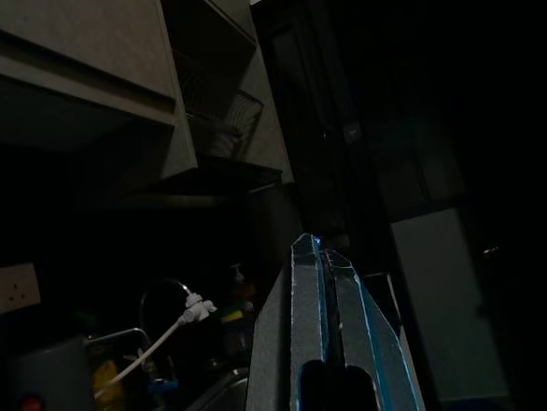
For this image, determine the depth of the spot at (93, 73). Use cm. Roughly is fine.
Its depth is about 62 cm.
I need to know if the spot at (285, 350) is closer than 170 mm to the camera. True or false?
True
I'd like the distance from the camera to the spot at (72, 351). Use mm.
About 678 mm.
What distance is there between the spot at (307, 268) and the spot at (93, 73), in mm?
Roughly 651 mm.
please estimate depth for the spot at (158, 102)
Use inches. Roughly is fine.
30 in.
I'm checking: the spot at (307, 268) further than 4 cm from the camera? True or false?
True
